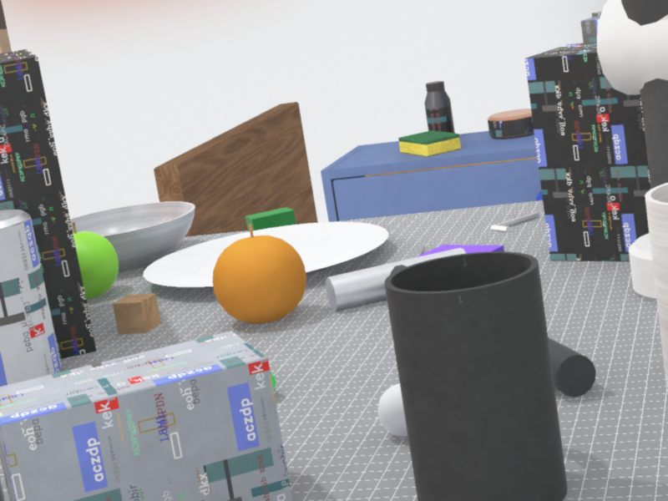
Question: Does the box near (41, 196) lie farther from the camera than the mug near (477, 378)?
A) Yes
B) No
Answer: A

Question: Which lies at the greater depth: the spot at pixel (510, 330) or the hex key near (513, 222)?
A) the spot at pixel (510, 330)
B) the hex key near (513, 222)
Answer: B

Question: Between the spot at pixel (547, 342) and the spot at pixel (290, 311), which is nearer the lens?
A) the spot at pixel (290, 311)
B) the spot at pixel (547, 342)
Answer: B

Question: Looking at this photo, what's the depth of the spot at pixel (519, 116)?
A) 1297 millimetres
B) 2237 millimetres
C) 3861 millimetres
D) 751 millimetres
Answer: B

Question: Work out which of the spot at pixel (622, 199) and the spot at pixel (304, 203) is closer to the camera.
A) the spot at pixel (622, 199)
B) the spot at pixel (304, 203)
Answer: A

Question: what is distance of the spot at pixel (288, 147) to the camera
A) 3615 millimetres
B) 1912 millimetres
Answer: A

Question: Tell me how far it is between the hex key near (513, 222) and the box near (41, 196).
A) 444 millimetres
B) 1458 millimetres
C) 981 millimetres
D) 660 millimetres
Answer: A

